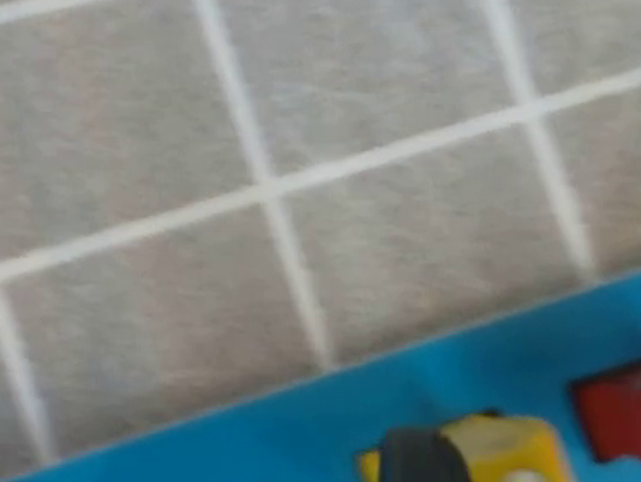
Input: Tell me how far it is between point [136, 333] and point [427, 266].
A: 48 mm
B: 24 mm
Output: A
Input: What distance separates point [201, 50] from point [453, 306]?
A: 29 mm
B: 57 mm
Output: B
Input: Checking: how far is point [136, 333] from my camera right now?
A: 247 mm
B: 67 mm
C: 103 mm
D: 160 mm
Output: D
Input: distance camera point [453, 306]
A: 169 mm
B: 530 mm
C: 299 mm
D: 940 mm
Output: A
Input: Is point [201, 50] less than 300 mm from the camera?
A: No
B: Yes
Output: B
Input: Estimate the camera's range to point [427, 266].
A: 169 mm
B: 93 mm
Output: A
